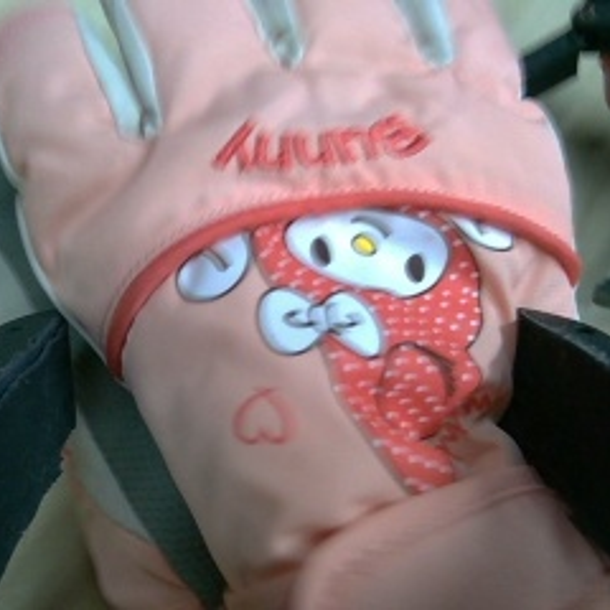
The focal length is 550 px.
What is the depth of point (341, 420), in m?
0.079
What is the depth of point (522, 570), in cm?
7.4
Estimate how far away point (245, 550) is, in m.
0.079
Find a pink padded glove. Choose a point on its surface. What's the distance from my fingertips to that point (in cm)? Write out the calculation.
Where the fingertips would meet: pixel (286, 341), depth ≈ 11.4 cm
Pink padded glove: pixel (288, 166), depth ≈ 8.8 cm
Forward = object depth - fingertip depth = 8.8 - 11.4 = -2.6 cm
Right of the fingertips ≈ -0.2 cm
Down from the fingertips ≈ -3.0 cm
Total distance = √(forward² + right² + down²) = √((-2.6)² + (-0.2)² + (-3.0)²) = 4.0 cm
